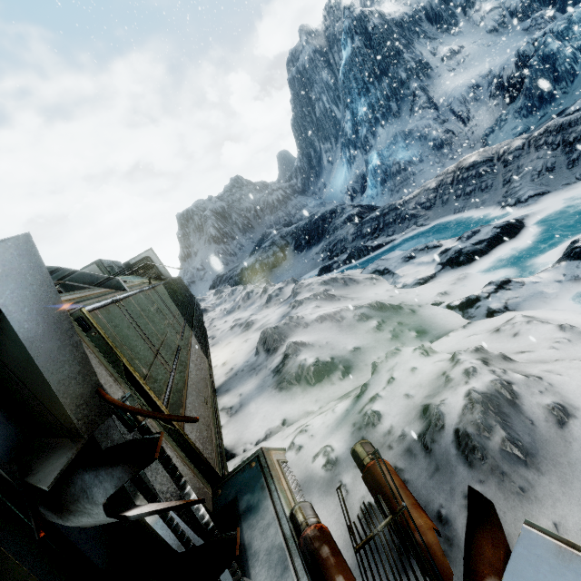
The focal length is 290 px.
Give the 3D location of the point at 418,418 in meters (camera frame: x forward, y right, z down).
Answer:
(2.97, 1.31, 1.30)

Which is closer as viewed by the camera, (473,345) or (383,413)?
(383,413)

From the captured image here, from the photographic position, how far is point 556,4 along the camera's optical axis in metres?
26.6

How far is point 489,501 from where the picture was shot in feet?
6.61

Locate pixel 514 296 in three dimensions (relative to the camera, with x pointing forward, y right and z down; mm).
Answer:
(5457, 4204, 111)

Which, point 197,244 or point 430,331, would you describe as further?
point 197,244

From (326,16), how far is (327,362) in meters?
56.1

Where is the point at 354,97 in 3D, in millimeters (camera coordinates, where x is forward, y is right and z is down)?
(33062, 7284, -21956)

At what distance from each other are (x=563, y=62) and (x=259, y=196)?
30.6 m

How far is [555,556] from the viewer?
170cm

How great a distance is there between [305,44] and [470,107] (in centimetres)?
3202

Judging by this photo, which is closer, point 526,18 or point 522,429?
point 522,429

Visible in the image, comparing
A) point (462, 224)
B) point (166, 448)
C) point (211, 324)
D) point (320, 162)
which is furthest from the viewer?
point (320, 162)

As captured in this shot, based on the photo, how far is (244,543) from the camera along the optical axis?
9.04ft

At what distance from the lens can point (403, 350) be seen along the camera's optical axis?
4016mm

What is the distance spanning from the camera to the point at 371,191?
1012 inches

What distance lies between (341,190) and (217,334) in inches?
1225

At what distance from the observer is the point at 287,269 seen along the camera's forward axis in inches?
769

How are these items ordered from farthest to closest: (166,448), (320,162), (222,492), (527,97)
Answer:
(320,162)
(527,97)
(222,492)
(166,448)

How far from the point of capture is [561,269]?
5.41 m

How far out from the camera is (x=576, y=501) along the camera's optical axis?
2029mm

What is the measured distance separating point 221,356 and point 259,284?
9445mm

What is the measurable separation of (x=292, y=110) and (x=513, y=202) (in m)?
46.1
